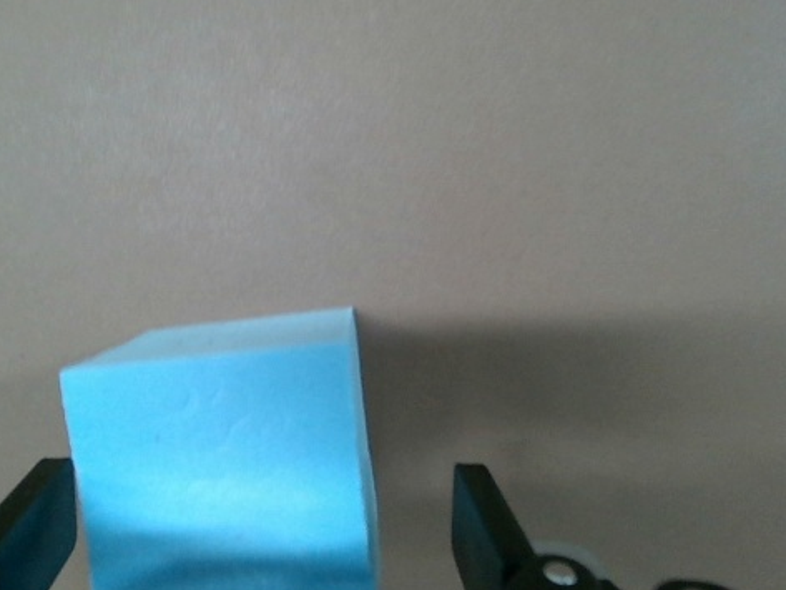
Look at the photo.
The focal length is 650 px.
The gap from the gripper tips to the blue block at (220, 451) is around 4 cm.
